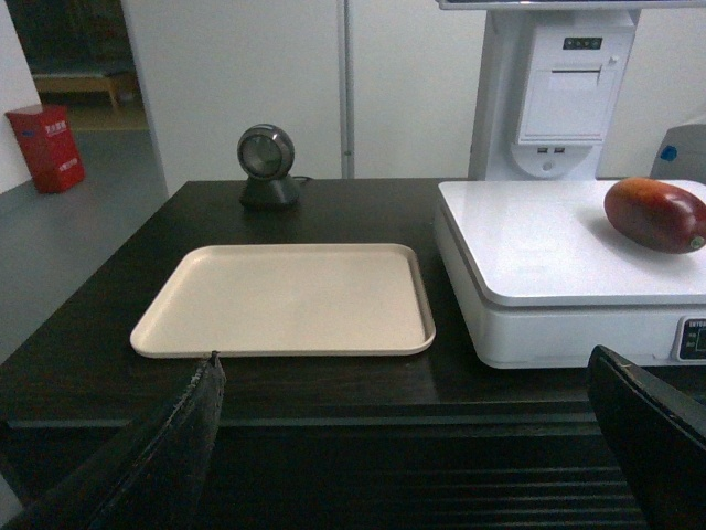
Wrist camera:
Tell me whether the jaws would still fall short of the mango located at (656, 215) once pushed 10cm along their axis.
yes
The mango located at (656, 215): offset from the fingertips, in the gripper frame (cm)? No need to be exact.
25cm right / 8cm down / 28cm forward
